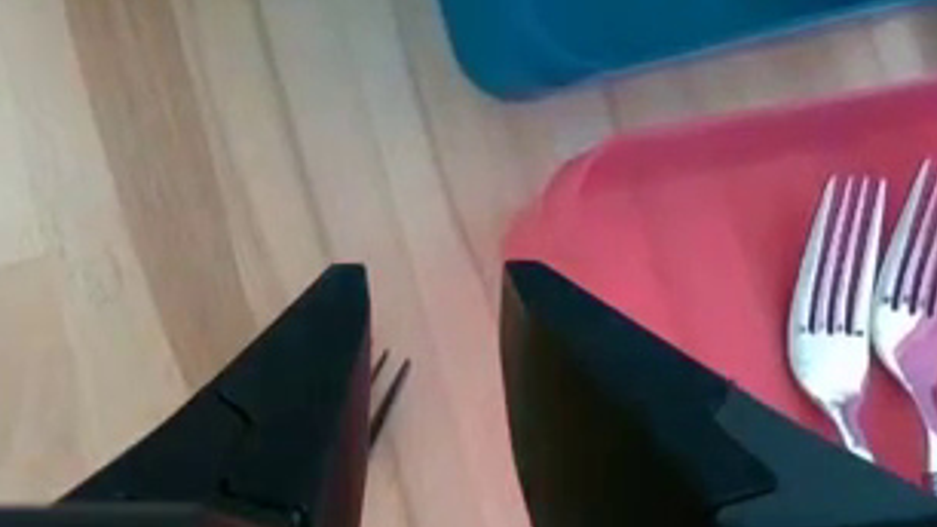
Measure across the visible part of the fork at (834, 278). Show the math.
Actual span: about 7.0 cm
Edges: (828, 416), (840, 177)
Apparent span = sqrt((840 - 828)^2 + (416 - 177)^2) = 239 px
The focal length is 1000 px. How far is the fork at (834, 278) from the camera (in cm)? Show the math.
Depth = focal length * actual span / apparent span = 1000 * 7.0 / 239 = 29.3 cm
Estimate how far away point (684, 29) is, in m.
0.301
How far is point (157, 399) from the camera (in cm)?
24.9
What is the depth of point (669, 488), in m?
0.067
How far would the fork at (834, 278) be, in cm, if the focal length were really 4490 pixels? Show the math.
Depth = focal length * actual span / apparent span = 4490 * 7.0 / 239 = 131.5 cm
